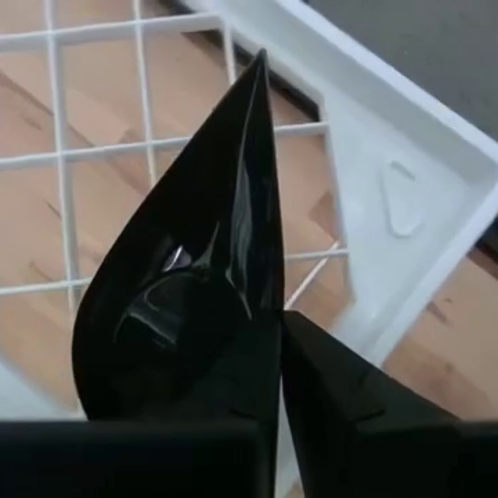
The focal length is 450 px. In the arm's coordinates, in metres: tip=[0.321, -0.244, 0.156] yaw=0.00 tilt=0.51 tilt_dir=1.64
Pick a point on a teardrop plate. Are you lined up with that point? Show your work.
Teardrop plate: pixel (195, 289)
Going straight down, the gripper lands at: (264, 322)
Gap right in the image ≈ -0.020 m
Gap up in the image ≈ 0.008 m
Image right, in the arm's axes = (cos(yaw), sin(yaw)) = (cos(0.00), sin(0.00)) = (1.000, 0.000)
Image up, in the arm's axes = (-sin(yaw), cos(yaw)) = (0.000, 1.000)
Move = gap right * image right + gap up * image up = -0.020 * (1.000, 0.000) + 0.008 * (0.000, 1.000) = (-0.020, 0.008) m
Target = tip + move = (0.321, -0.244) + (-0.020, 0.008) = (0.301, -0.236) m
Distance to move = sqrt((-0.020)^2 + 0.008^2) = 0.022 m
Lined up (within 0.02 m)? 0.022 >= 0.02, so no
